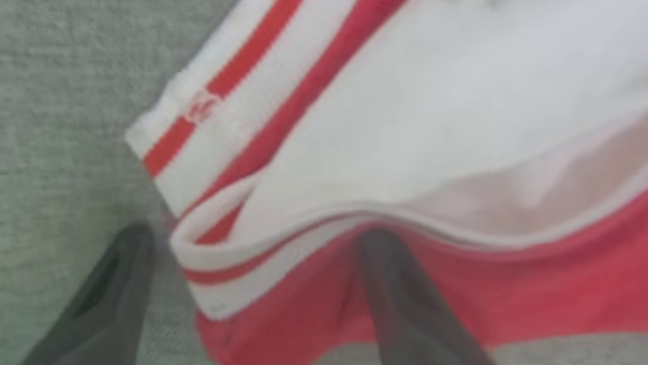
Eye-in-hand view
**Question:** Let me know the depth of the spot at pixel column 482, row 156. Tell me briefly.
**Answer:** 9.7 cm, roughly.

**Question:** How far does the camera sit from the spot at pixel column 217, row 364? Answer in a sentence.
**Answer:** I'd estimate 9.8 cm.

**Question:** How far away does the spot at pixel column 635, row 117 sit from the point where this was shot? Tell me briefly.
**Answer:** About 10.6 cm.

**Question:** Say how far the spot at pixel column 620, row 158 is from the spot at pixel column 55, row 35. Tell me briefly.
**Answer:** About 10.6 cm apart.

**Question:** Using depth, how far is the spot at pixel column 407, row 49 from the spot at pixel column 426, row 217? Answer in a sentence.
**Answer:** My estimate is 3.0 cm.

**Question:** Which of these two is further from the camera: the spot at pixel column 620, row 158, the spot at pixel column 55, row 35? Answer in a sentence.
**Answer:** The spot at pixel column 620, row 158 is farther.

**Question:** Estimate the distance between the camera and the spot at pixel column 426, row 217. Answer in a sentence.
**Answer:** The camera is 9.6 cm from the spot at pixel column 426, row 217.

**Question:** For the log: distance between the spot at pixel column 635, row 117 and the spot at pixel column 482, row 156? Tell me briefly.
**Answer:** About 3.4 cm, straight-line.

